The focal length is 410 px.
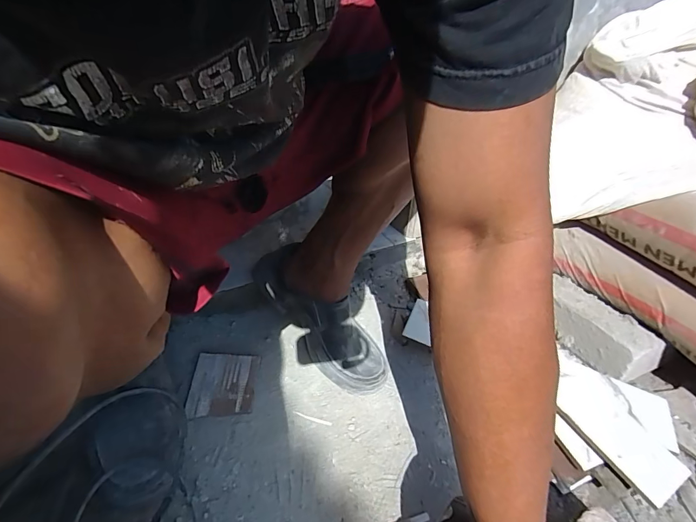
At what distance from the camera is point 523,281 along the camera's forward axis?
0.829 ft

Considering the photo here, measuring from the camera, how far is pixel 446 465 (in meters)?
0.551

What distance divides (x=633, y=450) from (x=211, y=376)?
1.905 ft

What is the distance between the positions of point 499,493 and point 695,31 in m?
0.903

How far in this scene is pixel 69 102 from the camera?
19.3cm

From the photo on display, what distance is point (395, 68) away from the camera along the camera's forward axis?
41.9cm

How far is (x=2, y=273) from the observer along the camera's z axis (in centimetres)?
13.3

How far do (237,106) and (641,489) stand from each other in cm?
61.8

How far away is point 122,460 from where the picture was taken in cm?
47.0

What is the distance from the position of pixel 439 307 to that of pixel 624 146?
0.577 metres

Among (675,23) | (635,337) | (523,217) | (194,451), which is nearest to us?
(523,217)

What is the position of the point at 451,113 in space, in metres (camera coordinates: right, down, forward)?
(0.057, -0.081, 0.224)

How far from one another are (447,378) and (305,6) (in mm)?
255

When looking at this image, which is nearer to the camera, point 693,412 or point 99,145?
point 99,145

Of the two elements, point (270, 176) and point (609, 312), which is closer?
point (270, 176)

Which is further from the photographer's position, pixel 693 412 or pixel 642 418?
pixel 693 412

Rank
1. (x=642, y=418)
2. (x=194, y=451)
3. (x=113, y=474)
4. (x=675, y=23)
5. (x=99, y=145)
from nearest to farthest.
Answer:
(x=99, y=145), (x=113, y=474), (x=194, y=451), (x=642, y=418), (x=675, y=23)

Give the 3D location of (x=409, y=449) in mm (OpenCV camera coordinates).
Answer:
(85, 261, 562)

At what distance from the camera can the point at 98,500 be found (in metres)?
0.449

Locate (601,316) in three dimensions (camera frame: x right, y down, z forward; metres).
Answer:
(0.421, 0.092, 0.675)

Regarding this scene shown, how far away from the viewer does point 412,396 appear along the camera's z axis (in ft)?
2.067

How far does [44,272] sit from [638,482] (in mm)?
645

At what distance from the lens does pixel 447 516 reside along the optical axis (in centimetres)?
37.5
